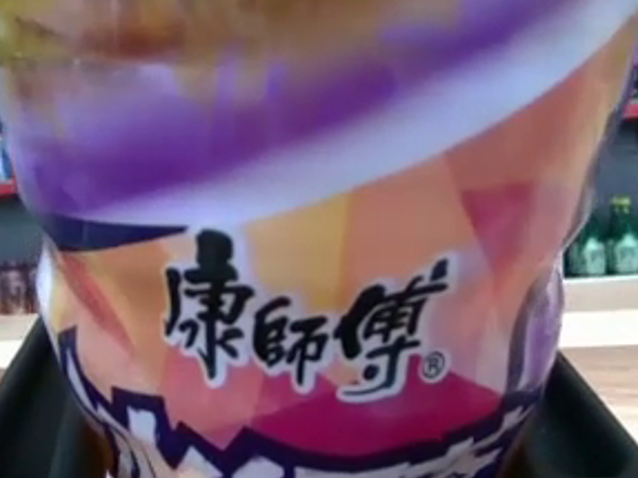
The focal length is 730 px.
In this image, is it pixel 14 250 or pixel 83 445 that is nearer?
pixel 83 445

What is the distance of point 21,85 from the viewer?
0.206ft

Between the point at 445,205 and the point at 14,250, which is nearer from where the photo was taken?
the point at 445,205

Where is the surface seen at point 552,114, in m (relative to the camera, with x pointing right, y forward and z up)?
(0.019, 0.065, 0.010)

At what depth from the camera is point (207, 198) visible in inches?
2.44

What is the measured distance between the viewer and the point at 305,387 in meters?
0.070

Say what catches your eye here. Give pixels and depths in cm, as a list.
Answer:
- bottle [316, 225]: 6.3 cm

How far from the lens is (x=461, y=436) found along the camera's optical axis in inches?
3.05

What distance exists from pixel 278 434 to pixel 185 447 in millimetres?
10

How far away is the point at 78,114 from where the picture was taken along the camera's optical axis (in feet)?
0.199

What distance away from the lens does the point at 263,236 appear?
0.208ft

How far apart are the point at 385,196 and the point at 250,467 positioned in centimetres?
3.1

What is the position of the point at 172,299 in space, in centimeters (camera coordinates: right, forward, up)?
(-1.4, 6.6, -0.6)

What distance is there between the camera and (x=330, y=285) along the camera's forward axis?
66 millimetres

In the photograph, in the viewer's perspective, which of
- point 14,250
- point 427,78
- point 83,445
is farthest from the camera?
point 14,250

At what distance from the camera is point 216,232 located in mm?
63

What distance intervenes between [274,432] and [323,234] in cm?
2.1

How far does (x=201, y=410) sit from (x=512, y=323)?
3.2 cm
